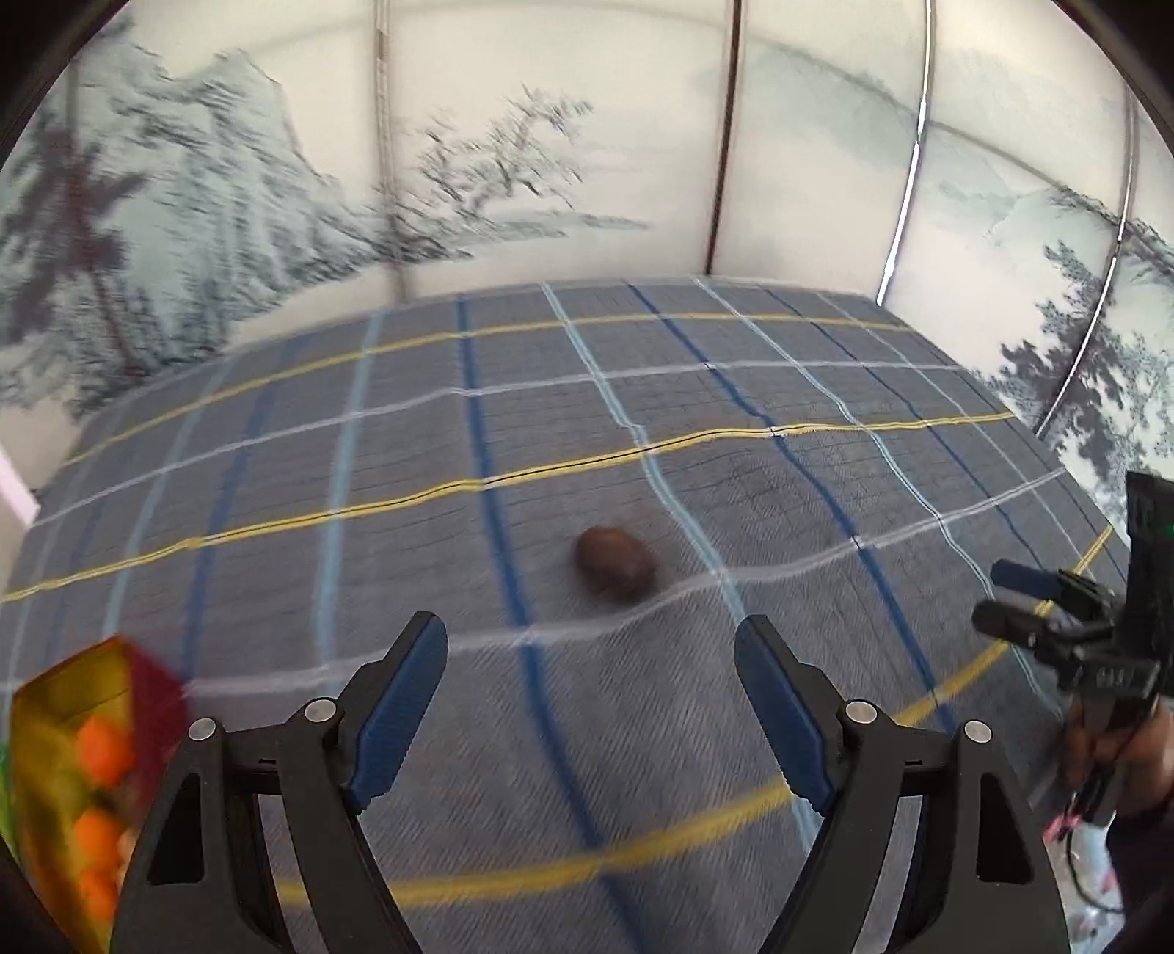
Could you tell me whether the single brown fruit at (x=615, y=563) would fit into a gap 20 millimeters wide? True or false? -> false
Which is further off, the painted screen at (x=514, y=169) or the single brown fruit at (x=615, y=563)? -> Comparing how far the painted screen at (x=514, y=169) and the single brown fruit at (x=615, y=563) are from the camera, the farther is the painted screen.
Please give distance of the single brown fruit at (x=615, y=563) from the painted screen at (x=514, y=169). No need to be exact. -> The single brown fruit at (x=615, y=563) and the painted screen at (x=514, y=169) are 58 centimeters apart.
